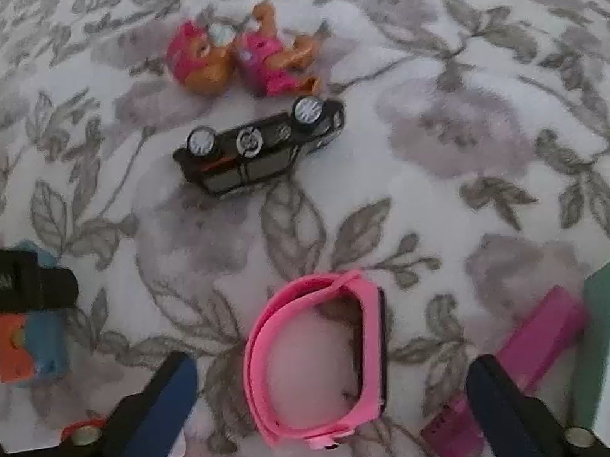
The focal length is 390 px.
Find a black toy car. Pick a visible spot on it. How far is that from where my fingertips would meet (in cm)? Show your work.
Where the fingertips would meet: pixel (331, 355), depth ≈ 12.9 cm
Black toy car: pixel (253, 152), depth ≈ 14.4 cm
Forward = object depth − fingertip depth = 14.4 − 12.9 = 1.5 cm
Right of the fingertips ≈ -3.0 cm
Down from the fingertips ≈ -7.3 cm
Straight-line distance = √(forward² + right² + down²) = √(1.5² + (-3.0)² + (-7.3)²) = 8.0 cm
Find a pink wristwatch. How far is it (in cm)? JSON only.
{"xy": [313, 289], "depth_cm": 14.0}
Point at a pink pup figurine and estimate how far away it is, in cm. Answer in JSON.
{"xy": [267, 62], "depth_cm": 16.9}
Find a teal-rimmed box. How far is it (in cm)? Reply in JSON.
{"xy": [604, 289], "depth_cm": 11.8}
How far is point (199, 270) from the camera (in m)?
0.156
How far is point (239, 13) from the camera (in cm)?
20.5
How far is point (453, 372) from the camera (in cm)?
13.3
